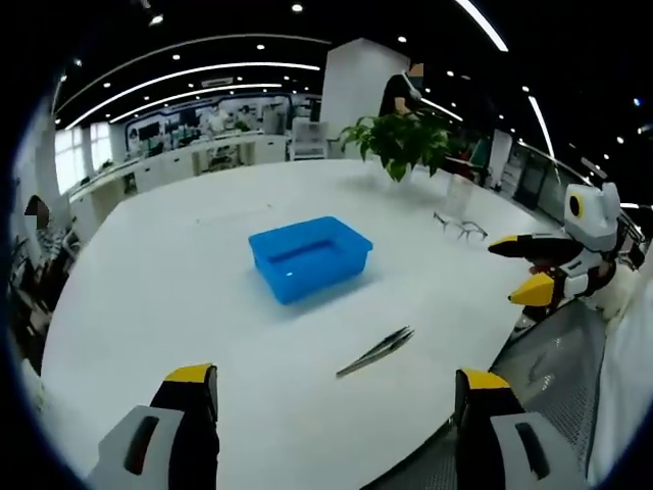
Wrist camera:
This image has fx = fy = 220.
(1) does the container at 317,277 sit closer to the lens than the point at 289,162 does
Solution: yes
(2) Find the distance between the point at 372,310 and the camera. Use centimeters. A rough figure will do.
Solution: 30 centimeters
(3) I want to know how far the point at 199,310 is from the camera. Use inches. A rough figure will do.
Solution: 10 inches
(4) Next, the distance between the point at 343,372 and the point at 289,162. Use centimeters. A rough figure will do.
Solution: 106 centimeters
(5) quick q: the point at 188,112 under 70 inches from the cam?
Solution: no
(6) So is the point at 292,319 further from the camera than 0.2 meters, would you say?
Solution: yes
